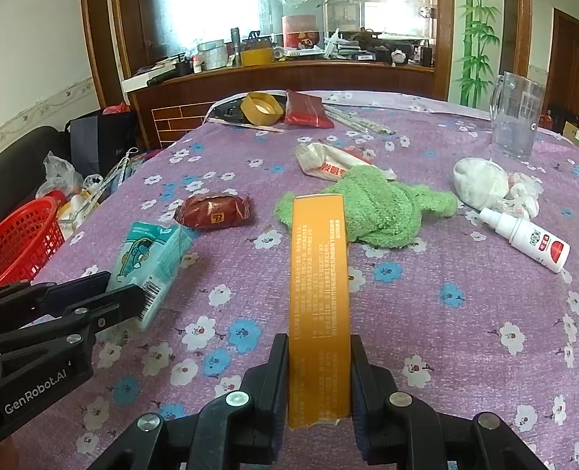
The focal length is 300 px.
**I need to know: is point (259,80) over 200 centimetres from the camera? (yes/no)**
no

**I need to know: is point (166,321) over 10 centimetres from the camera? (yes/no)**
yes

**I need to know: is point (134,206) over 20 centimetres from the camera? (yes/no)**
yes

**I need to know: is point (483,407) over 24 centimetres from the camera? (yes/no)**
no

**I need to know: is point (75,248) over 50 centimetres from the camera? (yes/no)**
no

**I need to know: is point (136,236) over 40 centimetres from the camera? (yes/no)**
no

